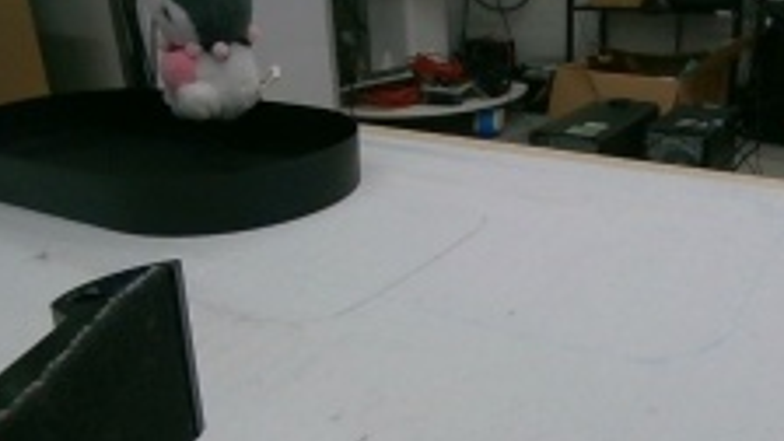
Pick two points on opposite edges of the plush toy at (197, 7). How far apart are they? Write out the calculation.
True size ≈ 5.8 cm
Endpoints: (149, 15), (250, 0)
Size in pixels = √((250 - 149)² + (15 - 0)²) = 102 px
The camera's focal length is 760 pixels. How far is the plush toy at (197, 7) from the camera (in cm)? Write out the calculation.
Distance = focal length · true size / size in pixels = 760 · 5.8 / 102 = 43.2 cm
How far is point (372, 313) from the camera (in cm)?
29.1
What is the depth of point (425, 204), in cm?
40.0
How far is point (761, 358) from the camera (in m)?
0.250
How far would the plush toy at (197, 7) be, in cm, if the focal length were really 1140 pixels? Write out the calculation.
Distance = focal length · true size / size in pixels = 1140 · 5.8 / 102 = 64.8 cm
